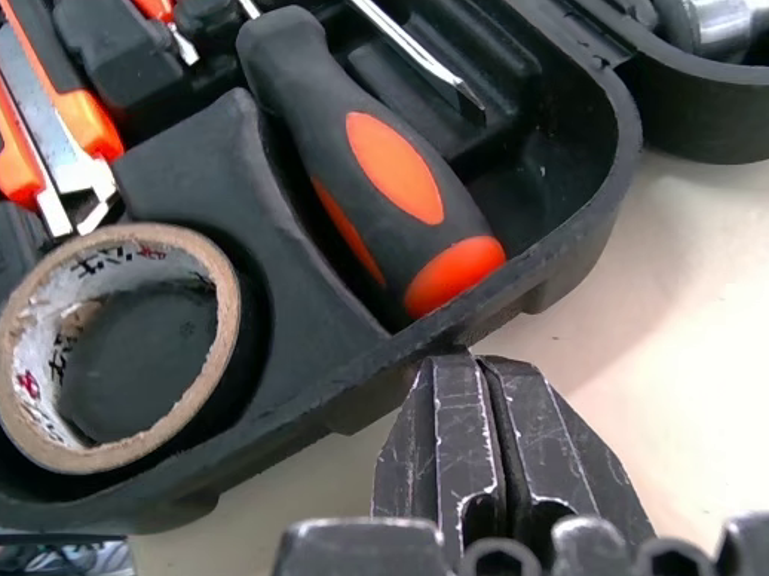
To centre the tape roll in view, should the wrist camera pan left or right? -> left
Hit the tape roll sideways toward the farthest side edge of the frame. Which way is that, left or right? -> right
